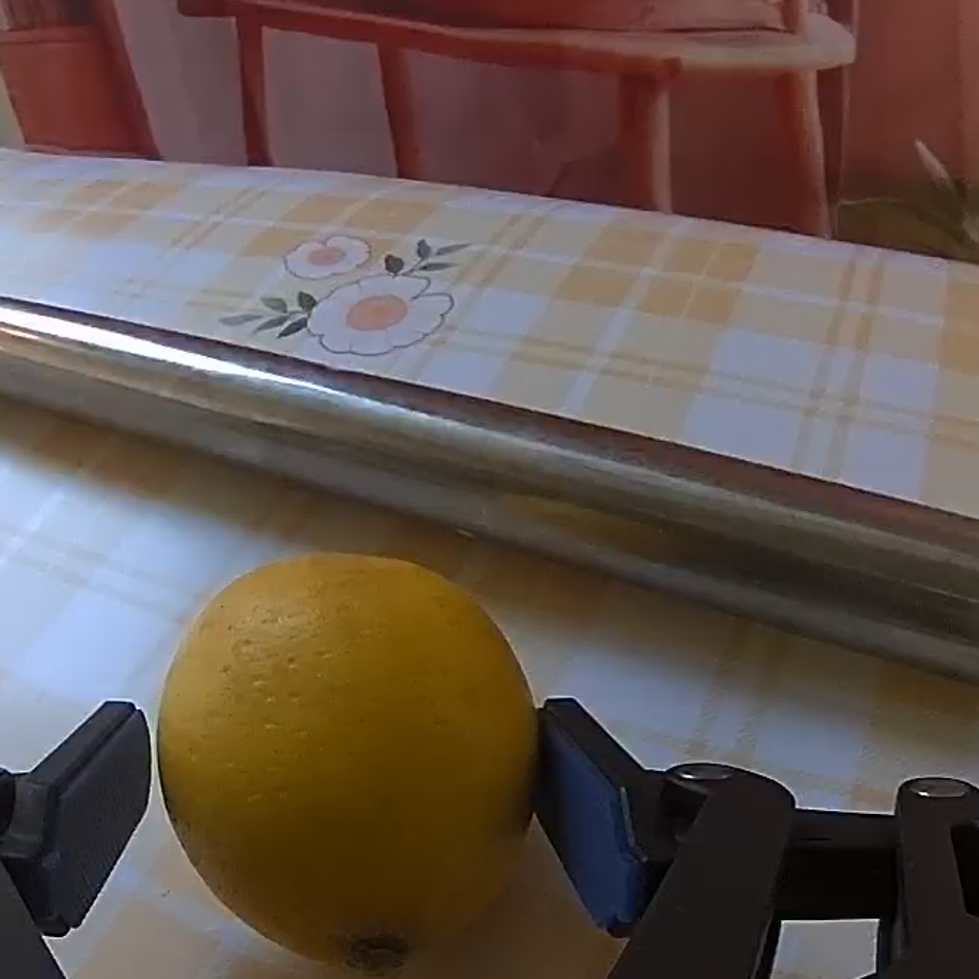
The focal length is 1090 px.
Is the lemon seen at (346, 760) too wide for the fingers, given they open to 24 mm? Write 1 for yes and 0 for no.
1

To end up at the lemon seen at (346, 760), does the telescopic pole seen at (533, 471) have to move farther from the camera or closer to it?
Closer.

To end up at the telescopic pole seen at (533, 471), should the lemon seen at (346, 760) be nudged left or right?
Right.

Moving the lemon seen at (346, 760) toward the telescopic pole seen at (533, 471): up or down, as seen in the picture?
Up.

